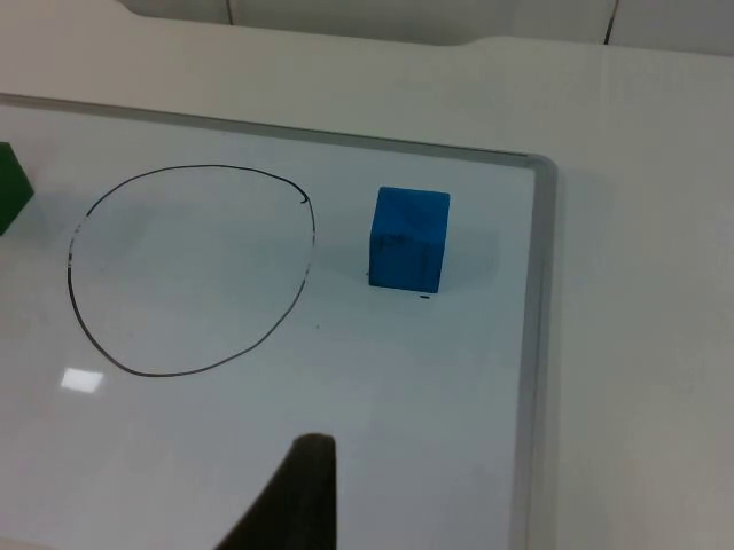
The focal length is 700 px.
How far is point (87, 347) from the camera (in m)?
0.46
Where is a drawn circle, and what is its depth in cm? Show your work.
Pixel: (189, 264)
Endpoints: (68, 276), (310, 264)
Apparent size = √((310 - 68)² + (276 - 264)²) = 242 px
Actual size ≈ 17.1 cm
Depth = focal length × actual size / apparent size = 700 × 17.1 / 242 = 49.5 cm
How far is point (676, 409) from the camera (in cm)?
42.6
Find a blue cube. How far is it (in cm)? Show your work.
Pixel: (411, 218)
Endpoints: (401, 289), (414, 190)
Apparent size = √((414 - 401)² + (289 - 190)²) = 100 px
Actual size ≈ 6.8 cm
Depth = focal length × actual size / apparent size = 700 × 6.8 / 100 = 47.6 cm
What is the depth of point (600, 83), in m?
0.65
